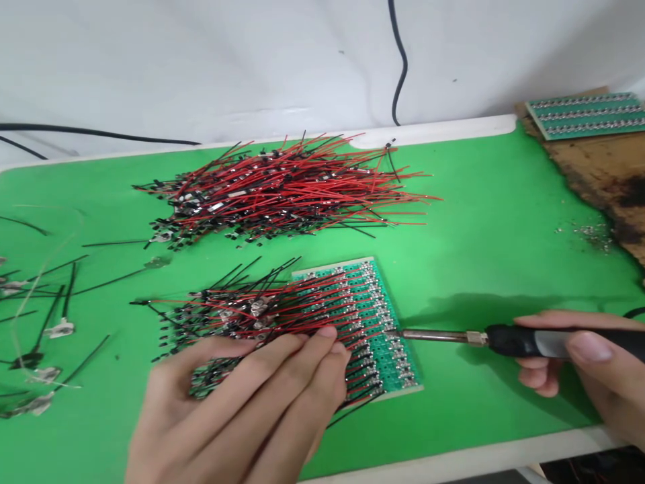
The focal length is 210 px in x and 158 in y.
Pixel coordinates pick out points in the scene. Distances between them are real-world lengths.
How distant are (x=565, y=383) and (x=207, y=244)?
0.947 ft

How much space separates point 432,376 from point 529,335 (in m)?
0.08

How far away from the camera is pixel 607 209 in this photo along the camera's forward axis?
162 millimetres

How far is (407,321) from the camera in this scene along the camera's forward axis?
163mm

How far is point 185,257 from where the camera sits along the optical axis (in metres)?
0.21

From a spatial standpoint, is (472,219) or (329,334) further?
(472,219)

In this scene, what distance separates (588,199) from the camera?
6.62 inches

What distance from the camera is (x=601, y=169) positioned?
176 millimetres

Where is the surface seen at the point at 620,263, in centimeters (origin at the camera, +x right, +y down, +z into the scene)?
(26.4, 2.5, 15.0)

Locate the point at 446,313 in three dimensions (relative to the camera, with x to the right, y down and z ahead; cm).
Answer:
(10.2, 7.8, 16.0)

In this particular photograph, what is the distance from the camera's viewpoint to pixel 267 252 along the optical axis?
0.654ft

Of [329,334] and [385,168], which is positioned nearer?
[329,334]

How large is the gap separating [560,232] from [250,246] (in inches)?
11.18

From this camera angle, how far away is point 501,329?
0.377ft

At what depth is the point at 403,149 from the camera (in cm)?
22.3

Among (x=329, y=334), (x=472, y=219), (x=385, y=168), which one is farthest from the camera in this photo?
(x=385, y=168)

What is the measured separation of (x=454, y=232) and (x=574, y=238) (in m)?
0.11

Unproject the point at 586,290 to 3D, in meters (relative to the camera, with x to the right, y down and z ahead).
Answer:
(0.224, 0.055, 0.148)

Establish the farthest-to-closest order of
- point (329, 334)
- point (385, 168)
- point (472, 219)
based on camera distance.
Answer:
point (385, 168) → point (472, 219) → point (329, 334)

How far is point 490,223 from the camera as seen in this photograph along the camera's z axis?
0.18 metres

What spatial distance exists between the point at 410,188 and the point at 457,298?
0.14 m

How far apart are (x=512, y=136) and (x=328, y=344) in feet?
1.08
